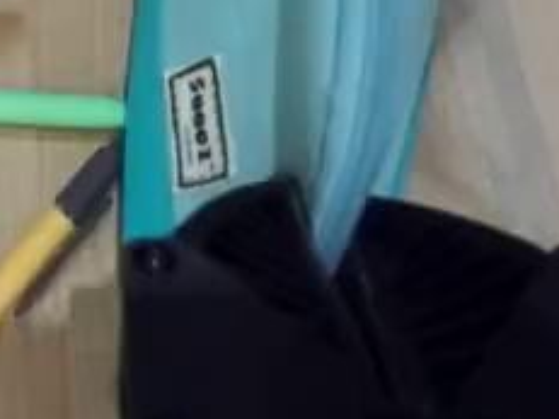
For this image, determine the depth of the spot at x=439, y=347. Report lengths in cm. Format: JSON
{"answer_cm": 15.8}
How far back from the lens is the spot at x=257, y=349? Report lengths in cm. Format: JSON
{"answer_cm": 14.3}
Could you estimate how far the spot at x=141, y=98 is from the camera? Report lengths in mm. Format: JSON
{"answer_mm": 249}
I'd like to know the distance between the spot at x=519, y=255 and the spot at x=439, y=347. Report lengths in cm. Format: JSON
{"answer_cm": 3.3}
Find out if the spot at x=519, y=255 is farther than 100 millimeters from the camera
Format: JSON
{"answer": true}
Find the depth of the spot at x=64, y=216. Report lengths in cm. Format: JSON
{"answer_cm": 25.0}
